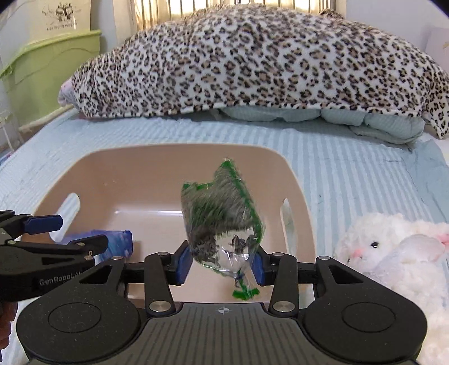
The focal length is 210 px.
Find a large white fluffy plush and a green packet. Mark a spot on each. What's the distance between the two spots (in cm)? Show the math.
Large white fluffy plush: pixel (398, 252), depth ≈ 12.3 cm
Green packet: pixel (223, 225), depth ≈ 11.1 cm
Gap in the image plane ≈ 14.6 cm
Depth gap = 12.3 - 11.1 = 1.2 cm
Total distance = sqrt(gap in the image plane^2 + depth gap^2) = sqrt(14.6^2 + 1.2^2) = 14.6 cm
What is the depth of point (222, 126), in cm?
55.9
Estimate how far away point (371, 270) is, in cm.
13.4
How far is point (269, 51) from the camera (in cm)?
42.9
